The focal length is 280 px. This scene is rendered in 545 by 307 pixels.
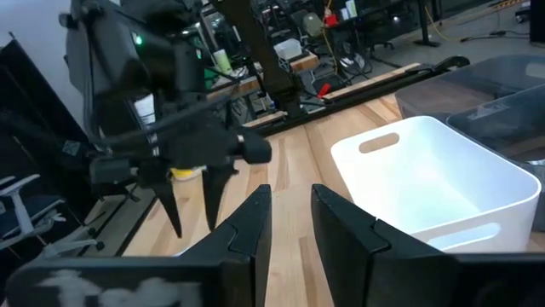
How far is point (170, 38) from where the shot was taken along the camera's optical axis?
0.880ft

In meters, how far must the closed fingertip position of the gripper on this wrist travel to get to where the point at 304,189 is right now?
0.362

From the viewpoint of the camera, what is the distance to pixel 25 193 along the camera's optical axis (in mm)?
2185

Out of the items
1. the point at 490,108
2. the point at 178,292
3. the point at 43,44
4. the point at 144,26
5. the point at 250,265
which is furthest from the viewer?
the point at 43,44

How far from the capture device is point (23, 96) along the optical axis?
254.8 cm

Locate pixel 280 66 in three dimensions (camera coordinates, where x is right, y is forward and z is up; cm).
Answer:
(2.2, 64.4, 19.6)

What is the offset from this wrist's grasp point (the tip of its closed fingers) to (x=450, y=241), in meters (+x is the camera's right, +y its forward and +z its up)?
(0.133, 0.110, -0.053)

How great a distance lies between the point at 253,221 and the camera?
7.4 centimetres

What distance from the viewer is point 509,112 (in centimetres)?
33.4

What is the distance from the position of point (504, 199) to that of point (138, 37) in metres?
0.345

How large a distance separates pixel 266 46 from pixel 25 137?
2.800 metres

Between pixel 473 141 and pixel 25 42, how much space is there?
136.75 inches

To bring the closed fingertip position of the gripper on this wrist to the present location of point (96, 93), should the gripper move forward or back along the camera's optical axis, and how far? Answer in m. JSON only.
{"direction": "forward", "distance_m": 0.102}

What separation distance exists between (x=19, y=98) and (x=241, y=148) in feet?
10.476

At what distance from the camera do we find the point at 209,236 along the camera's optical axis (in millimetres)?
66

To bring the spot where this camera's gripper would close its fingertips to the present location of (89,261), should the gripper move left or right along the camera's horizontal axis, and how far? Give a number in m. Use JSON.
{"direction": "left", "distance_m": 0.034}

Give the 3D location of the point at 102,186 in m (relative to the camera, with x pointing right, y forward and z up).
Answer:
(-0.152, 0.248, -0.031)

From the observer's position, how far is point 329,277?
8.5 cm

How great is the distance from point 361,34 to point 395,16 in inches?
26.20

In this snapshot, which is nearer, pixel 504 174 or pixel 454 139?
pixel 504 174

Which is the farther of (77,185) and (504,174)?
(77,185)

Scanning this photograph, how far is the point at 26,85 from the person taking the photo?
8.444ft

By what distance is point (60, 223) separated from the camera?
230.3 centimetres

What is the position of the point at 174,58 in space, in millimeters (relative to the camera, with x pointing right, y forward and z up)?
(-93, 267, 90)

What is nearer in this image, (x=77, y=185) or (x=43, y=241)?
(x=43, y=241)

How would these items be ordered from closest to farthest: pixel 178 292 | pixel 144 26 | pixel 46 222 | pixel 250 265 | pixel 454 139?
pixel 178 292 → pixel 250 265 → pixel 144 26 → pixel 454 139 → pixel 46 222

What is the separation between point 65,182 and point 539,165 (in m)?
3.290
